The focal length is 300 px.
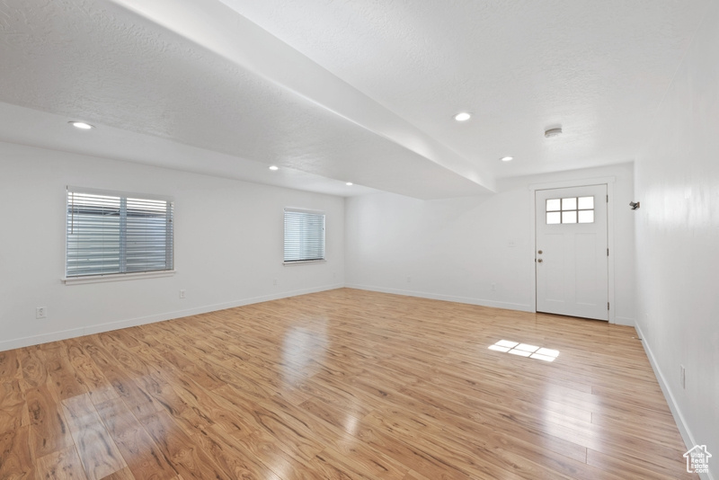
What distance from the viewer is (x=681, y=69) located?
5.99 ft

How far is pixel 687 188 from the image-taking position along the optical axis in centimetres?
175

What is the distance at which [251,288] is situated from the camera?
19.2 ft

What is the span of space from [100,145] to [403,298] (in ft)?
17.9

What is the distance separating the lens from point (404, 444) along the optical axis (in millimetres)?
1800

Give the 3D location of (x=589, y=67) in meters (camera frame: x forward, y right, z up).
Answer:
(1.89, 1.46, 1.09)

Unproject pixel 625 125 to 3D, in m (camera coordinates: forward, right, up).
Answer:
(2.85, 2.55, 1.10)

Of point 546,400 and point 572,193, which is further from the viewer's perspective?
point 572,193

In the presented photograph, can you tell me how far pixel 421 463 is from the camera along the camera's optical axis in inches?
64.7

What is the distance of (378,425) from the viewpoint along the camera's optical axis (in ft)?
6.52

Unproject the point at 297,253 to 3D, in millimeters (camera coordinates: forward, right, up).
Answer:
(6816, -1431, -298)

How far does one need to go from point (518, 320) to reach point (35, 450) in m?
5.20

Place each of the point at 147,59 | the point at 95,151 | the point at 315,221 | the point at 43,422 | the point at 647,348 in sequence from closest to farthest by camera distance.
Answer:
the point at 147,59, the point at 43,422, the point at 647,348, the point at 95,151, the point at 315,221

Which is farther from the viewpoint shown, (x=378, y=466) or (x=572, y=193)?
(x=572, y=193)

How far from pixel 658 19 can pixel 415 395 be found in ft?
8.92

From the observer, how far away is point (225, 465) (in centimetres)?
163

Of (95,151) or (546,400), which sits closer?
(546,400)

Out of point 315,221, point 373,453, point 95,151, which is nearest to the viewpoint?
point 373,453

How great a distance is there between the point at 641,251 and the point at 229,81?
15.2 ft

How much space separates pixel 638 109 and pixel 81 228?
629 centimetres

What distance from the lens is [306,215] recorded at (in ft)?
23.1

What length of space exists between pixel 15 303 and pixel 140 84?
3.72 metres

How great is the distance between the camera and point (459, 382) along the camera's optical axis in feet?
8.51
